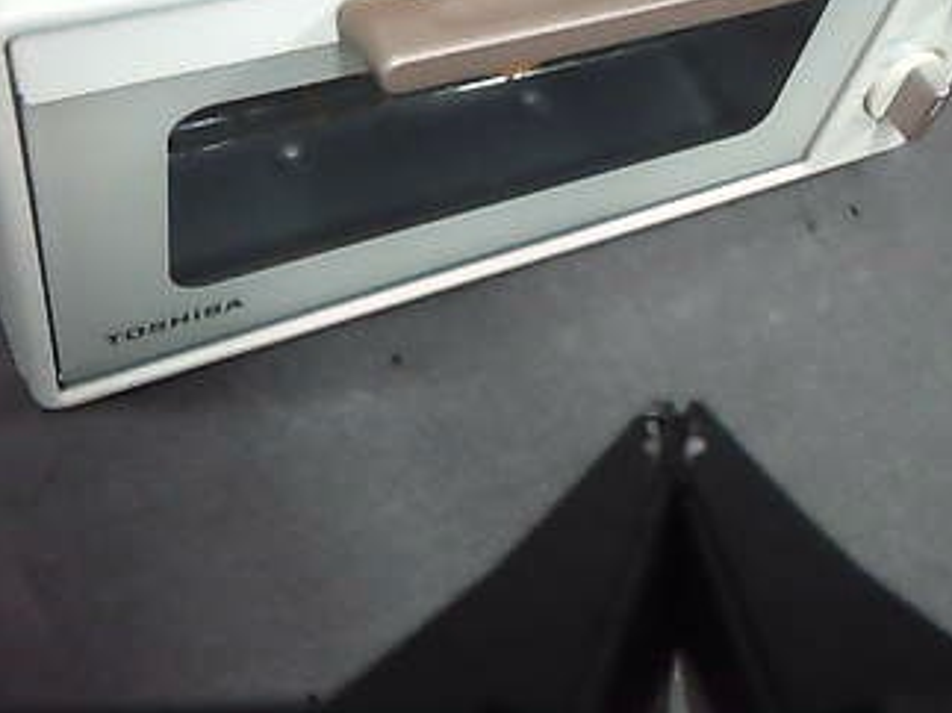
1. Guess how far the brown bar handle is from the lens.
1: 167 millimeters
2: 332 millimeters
2
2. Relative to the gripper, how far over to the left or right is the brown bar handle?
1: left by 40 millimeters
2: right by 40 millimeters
1
